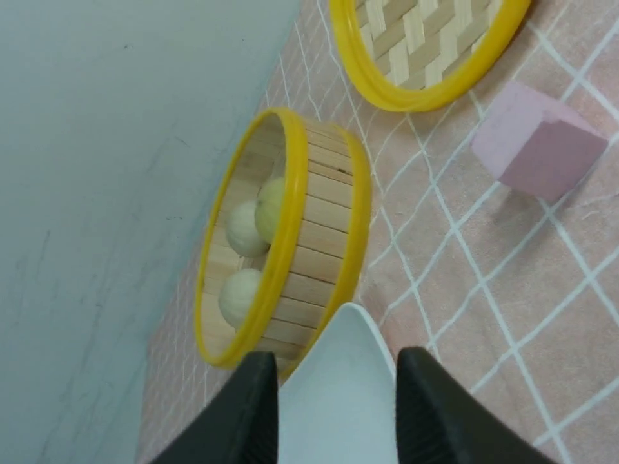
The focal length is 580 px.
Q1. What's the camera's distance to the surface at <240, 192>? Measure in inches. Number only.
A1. 23.9

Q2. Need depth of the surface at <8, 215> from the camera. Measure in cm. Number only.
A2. 96.3

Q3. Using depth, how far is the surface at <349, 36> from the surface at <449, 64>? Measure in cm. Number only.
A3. 12.3

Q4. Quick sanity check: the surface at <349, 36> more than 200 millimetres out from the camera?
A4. yes

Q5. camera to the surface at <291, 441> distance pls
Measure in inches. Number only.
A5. 16.6

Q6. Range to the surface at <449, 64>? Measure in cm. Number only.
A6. 37.3

